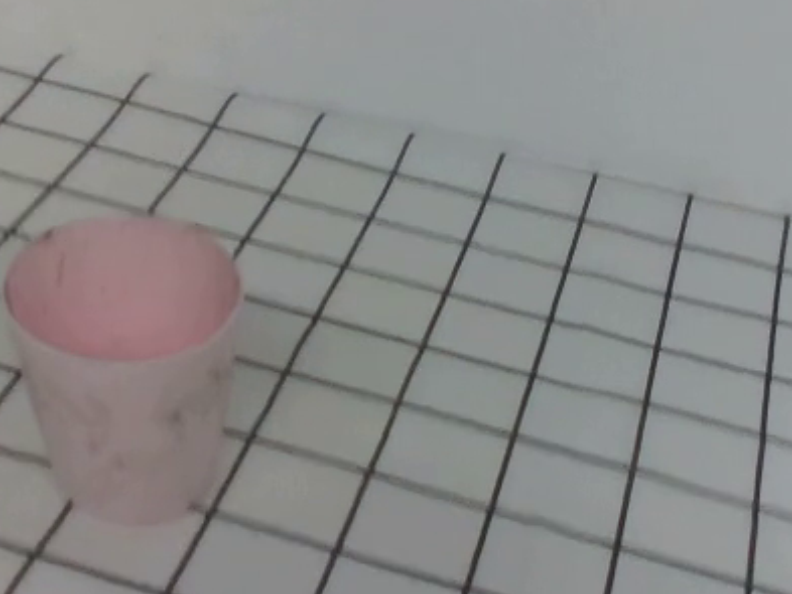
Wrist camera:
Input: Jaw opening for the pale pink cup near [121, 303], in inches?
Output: 2.5 inches
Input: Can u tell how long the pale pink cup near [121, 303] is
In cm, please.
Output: 10.4 centimetres
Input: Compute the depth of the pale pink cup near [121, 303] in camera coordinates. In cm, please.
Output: 42.2 centimetres
